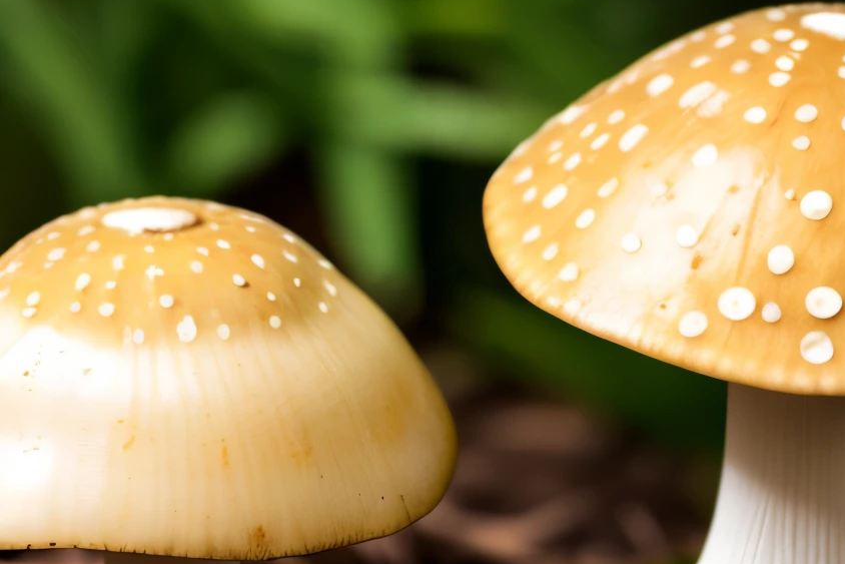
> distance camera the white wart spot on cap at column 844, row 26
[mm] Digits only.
250
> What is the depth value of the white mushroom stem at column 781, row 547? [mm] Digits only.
264
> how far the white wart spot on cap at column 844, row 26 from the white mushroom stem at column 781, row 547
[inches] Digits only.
3
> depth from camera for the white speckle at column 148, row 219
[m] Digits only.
0.25
